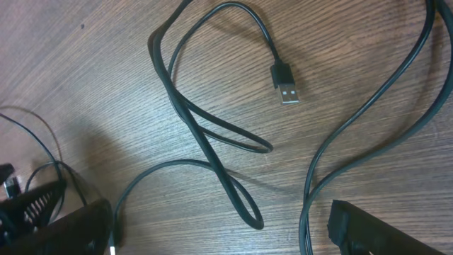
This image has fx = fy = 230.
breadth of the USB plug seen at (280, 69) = 0.014 m
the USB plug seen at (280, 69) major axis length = 0.031 m
